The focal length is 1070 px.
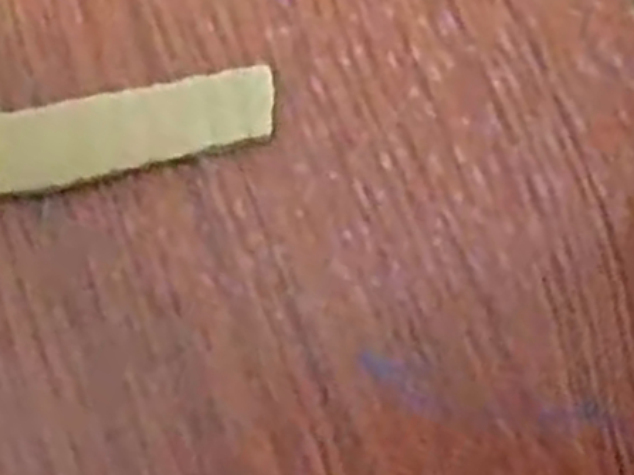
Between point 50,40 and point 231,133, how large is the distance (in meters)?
0.052

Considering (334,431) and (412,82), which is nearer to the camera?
(334,431)

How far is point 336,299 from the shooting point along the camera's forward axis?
0.792 ft

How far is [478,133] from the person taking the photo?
0.837 feet

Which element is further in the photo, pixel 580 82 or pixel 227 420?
pixel 580 82

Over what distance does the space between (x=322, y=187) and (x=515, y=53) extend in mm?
58

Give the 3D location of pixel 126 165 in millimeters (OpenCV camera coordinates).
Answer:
(-43, -16, 241)

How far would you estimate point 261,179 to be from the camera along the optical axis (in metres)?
0.247

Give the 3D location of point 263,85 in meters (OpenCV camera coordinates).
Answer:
(-0.012, -0.035, 0.246)

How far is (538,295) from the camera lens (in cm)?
24.5

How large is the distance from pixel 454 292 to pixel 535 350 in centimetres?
2.2

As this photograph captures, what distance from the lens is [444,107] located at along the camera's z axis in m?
0.257

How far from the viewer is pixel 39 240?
0.238 m

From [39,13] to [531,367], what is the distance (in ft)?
0.469

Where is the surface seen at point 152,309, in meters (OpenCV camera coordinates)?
(-0.037, 0.016, 0.237)

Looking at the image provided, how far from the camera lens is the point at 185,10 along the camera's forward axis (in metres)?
0.257

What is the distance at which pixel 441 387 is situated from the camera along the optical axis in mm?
237

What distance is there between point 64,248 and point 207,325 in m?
0.037

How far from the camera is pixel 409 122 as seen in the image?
0.836ft
